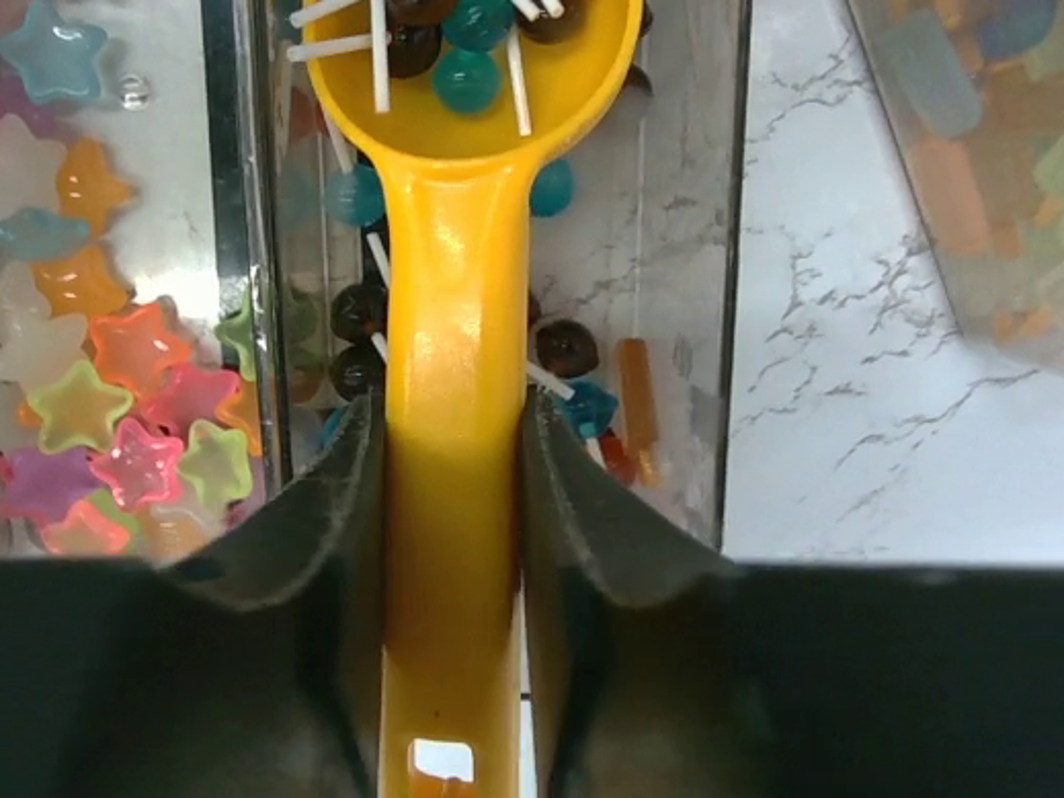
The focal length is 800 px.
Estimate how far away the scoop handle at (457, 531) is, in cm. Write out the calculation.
Real size ≈ 8.9 cm
Edge pixels: (457, 167), (457, 741)
Apparent size = 741 - 167 = 574 px
Distance = focal length · real size / apparent size = 800 · 8.9 / 574 = 12.4 cm
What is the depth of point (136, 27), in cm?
16.9
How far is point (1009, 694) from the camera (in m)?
0.031
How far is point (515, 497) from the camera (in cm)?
12.7
